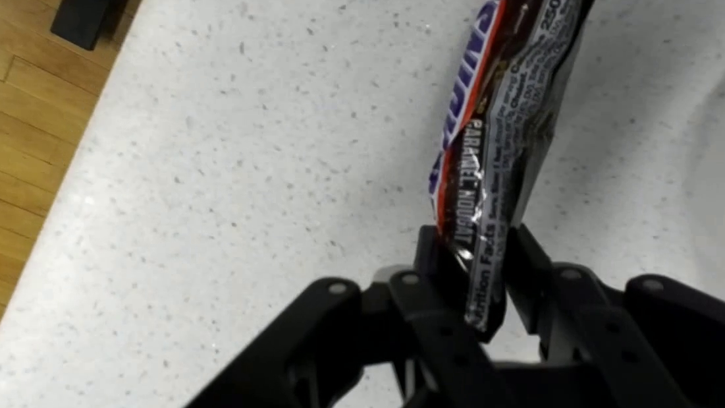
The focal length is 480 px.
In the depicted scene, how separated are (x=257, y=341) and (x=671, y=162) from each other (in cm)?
23.8

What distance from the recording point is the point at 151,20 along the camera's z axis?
0.19m

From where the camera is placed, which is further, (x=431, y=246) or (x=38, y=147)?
(x=38, y=147)

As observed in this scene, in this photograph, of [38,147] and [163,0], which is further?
[38,147]

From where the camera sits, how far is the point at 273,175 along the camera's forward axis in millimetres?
218

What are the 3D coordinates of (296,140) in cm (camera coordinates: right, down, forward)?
(-2.9, -2.8, 21.4)

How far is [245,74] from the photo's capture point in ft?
0.66

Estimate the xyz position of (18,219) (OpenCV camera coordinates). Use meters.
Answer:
(-0.747, 0.035, 1.085)

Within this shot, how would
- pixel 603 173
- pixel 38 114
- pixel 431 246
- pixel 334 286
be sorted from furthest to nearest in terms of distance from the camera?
pixel 38 114 > pixel 603 173 > pixel 431 246 > pixel 334 286

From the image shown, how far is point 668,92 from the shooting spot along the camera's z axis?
0.770ft

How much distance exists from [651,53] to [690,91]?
0.03 metres

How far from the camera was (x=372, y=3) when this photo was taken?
20.1 cm

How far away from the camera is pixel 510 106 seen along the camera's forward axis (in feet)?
0.45

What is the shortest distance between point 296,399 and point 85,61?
1.10 m

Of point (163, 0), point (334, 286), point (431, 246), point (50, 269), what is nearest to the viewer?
point (334, 286)

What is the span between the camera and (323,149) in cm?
21.7

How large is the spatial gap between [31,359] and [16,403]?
0.03 m

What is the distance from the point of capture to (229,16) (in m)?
0.20

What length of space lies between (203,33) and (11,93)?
103.9 cm

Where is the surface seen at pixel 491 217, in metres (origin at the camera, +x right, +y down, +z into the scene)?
(0.038, 0.004, 0.141)

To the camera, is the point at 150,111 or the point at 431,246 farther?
the point at 150,111

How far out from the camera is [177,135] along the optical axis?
206 mm

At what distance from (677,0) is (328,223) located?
194 millimetres
